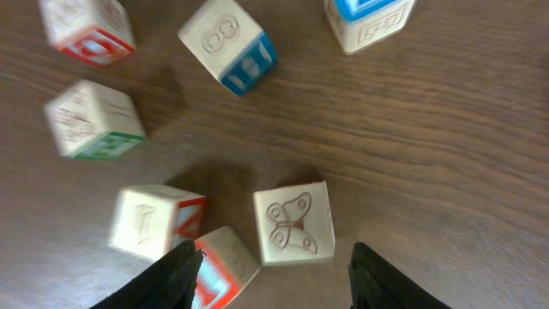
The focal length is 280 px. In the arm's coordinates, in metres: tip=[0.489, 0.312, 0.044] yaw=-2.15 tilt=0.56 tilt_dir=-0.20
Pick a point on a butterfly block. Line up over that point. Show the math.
Butterfly block: at (292, 207)
Where the gripper would land: (283, 242)
Gap right in the picture ~ 0.005 m
Gap up in the picture ~ 0.015 m
Picture right, in the arm's axes = (cos(yaw), sin(yaw)) = (cos(-2.15), sin(-2.15)) = (-0.547, -0.837)
Picture up, in the arm's axes = (-sin(yaw), cos(yaw)) = (0.837, -0.547)
Move = gap right * picture right + gap up * picture up = 0.005 * (-0.547, -0.837) + 0.015 * (0.837, -0.547) = (0.010, -0.012) m
Goal = tip + move = (0.489, 0.312) + (0.010, -0.012) = (0.499, 0.300) m
Distance to move = sqrt(0.010**2 + (-0.012)**2) = 0.016 m
Lined up before the move (within 0.02 m)? 0.016 < 0.02, so yes
